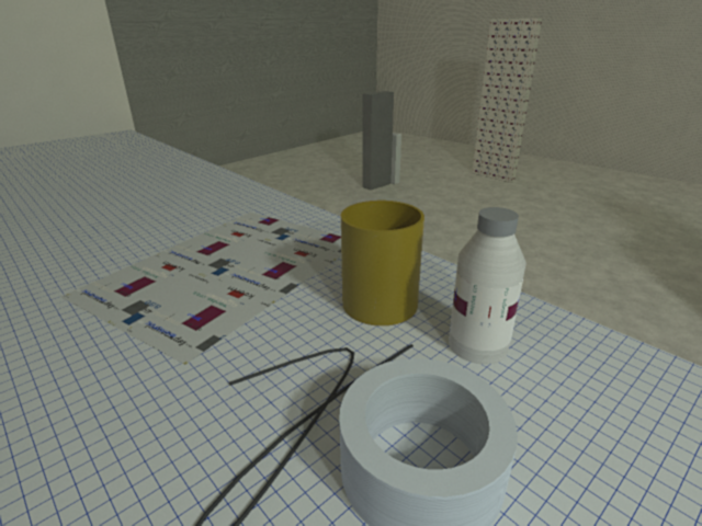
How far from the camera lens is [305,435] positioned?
1.045 feet

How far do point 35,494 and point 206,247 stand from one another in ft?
1.177

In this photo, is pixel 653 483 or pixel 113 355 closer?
pixel 653 483

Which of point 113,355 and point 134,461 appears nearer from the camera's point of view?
point 134,461

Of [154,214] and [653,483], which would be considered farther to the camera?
[154,214]

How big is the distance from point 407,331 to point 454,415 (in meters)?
0.125

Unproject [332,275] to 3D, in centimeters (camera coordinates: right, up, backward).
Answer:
(-2.2, -1.5, -52.7)

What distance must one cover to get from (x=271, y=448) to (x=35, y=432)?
178mm

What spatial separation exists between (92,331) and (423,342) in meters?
0.322

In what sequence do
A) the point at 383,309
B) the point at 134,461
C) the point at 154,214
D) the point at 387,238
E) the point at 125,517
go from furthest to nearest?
the point at 154,214 → the point at 383,309 → the point at 387,238 → the point at 134,461 → the point at 125,517

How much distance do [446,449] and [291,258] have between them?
326 millimetres

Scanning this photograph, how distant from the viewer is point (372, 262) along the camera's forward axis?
0.406 m

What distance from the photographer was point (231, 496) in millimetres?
280

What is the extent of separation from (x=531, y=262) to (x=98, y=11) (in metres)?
1.725

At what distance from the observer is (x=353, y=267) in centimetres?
42.0

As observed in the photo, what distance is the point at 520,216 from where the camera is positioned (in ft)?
7.645

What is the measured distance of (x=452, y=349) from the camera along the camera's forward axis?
402 millimetres

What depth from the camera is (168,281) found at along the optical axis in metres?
0.520

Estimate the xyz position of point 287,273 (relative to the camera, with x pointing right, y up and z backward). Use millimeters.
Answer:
(-76, -13, -533)

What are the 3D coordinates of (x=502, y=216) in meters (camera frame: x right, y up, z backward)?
(0.118, 0.036, -0.345)

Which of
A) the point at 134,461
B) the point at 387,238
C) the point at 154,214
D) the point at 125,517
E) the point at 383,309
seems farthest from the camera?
the point at 154,214

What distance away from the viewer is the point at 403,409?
32.3 cm

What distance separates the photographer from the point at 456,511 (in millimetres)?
235
